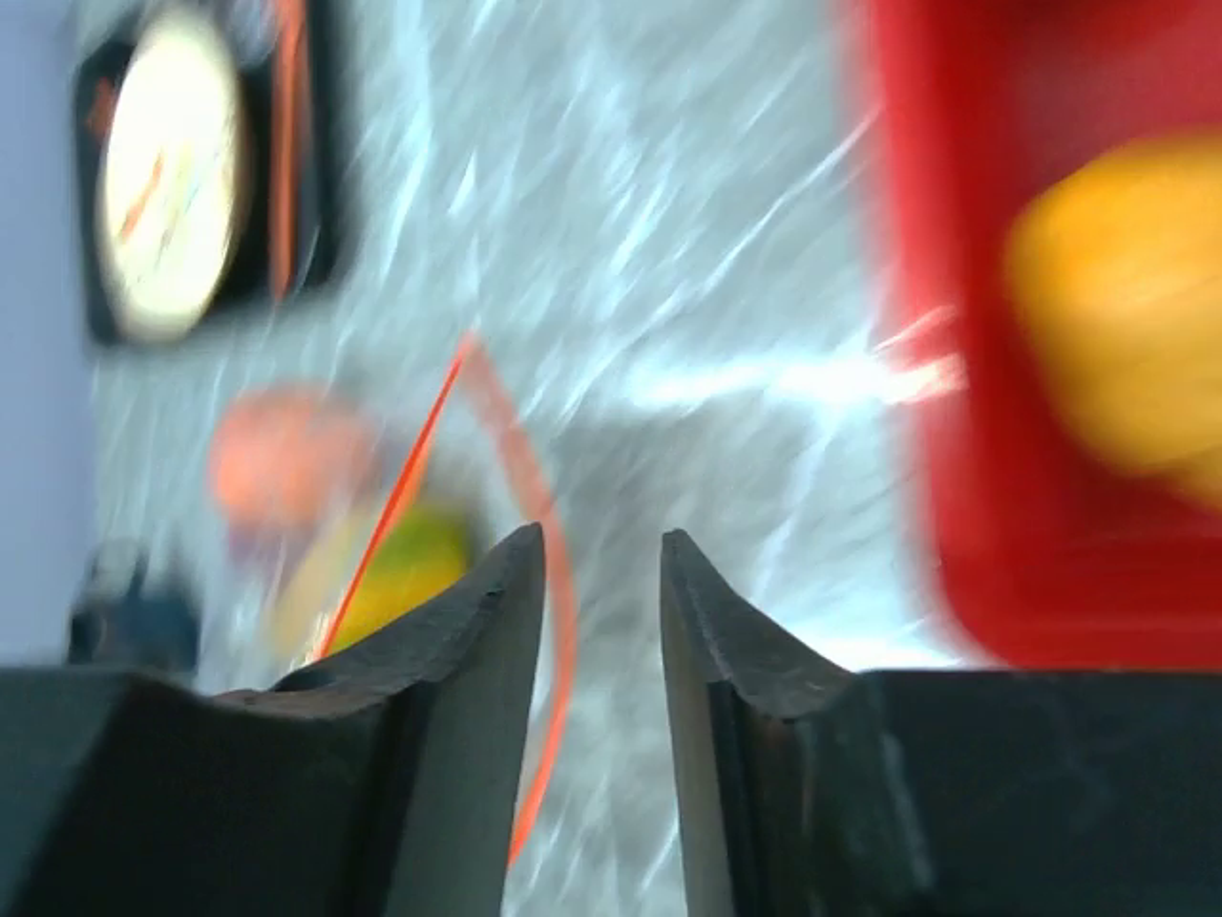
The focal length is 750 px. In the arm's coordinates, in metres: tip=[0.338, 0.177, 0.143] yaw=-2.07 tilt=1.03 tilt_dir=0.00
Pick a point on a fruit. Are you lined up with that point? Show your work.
Fruit: at (1114, 277)
Going straight down, the gripper lands at: (858, 504)
Gap right in the picture ~ 0.079 m
Gap up in the picture ~ 0.056 m
Picture right, in the arm's axes = (cos(yaw), sin(yaw)) = (cos(-2.07), sin(-2.07)) = (-0.479, -0.878)
Picture up, in the arm's axes = (-sin(yaw), cos(yaw)) = (0.878, -0.479)
Move = gap right * picture right + gap up * picture up = 0.079 * (-0.479, -0.878) + 0.056 * (0.878, -0.479) = (0.011, -0.096) m
Target = tip + move = (0.338, 0.177) + (0.011, -0.096) = (0.349, 0.081) m
Distance to move = sqrt(0.011**2 + (-0.096)**2) = 0.097 m
Lined up (within 0.02 m)? 0.097 >= 0.02, so no
